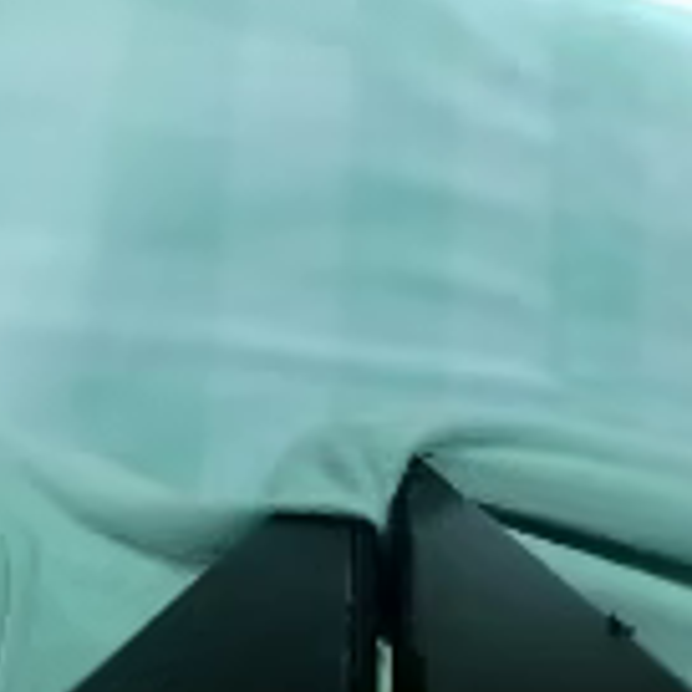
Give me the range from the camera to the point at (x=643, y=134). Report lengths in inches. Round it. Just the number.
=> 16
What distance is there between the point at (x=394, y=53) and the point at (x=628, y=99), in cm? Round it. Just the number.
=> 9
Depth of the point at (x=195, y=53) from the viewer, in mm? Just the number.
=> 364
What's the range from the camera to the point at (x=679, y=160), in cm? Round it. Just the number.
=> 42
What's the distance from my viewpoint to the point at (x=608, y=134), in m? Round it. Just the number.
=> 0.41
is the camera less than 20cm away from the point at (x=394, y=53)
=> no
